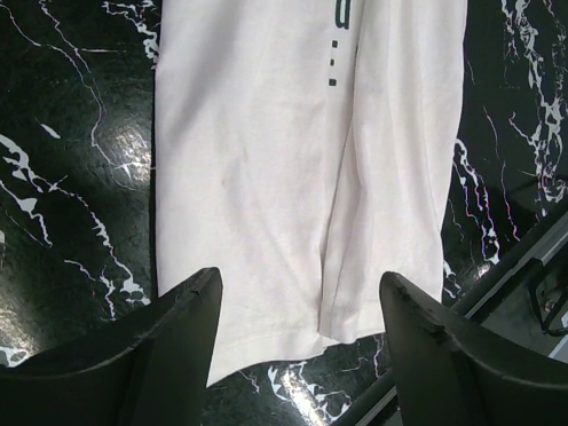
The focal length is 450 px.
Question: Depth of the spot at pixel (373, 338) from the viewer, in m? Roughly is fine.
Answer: about 0.37 metres

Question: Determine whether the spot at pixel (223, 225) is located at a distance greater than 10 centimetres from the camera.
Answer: yes

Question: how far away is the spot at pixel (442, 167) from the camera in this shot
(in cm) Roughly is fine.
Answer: about 36 centimetres

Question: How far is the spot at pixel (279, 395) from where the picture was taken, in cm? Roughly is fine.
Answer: about 33 centimetres

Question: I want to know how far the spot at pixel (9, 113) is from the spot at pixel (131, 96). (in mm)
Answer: about 59 millimetres

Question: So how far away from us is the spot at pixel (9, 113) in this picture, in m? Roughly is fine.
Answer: about 0.23 metres

